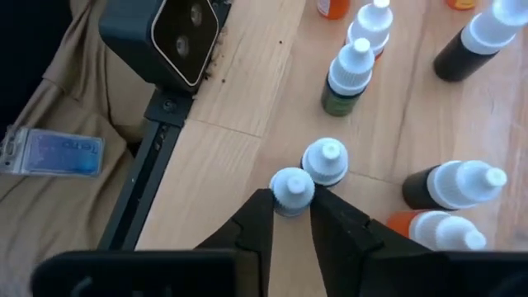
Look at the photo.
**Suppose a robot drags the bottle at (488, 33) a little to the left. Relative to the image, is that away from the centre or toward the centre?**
toward the centre

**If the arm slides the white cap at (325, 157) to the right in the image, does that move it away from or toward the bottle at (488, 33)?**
toward

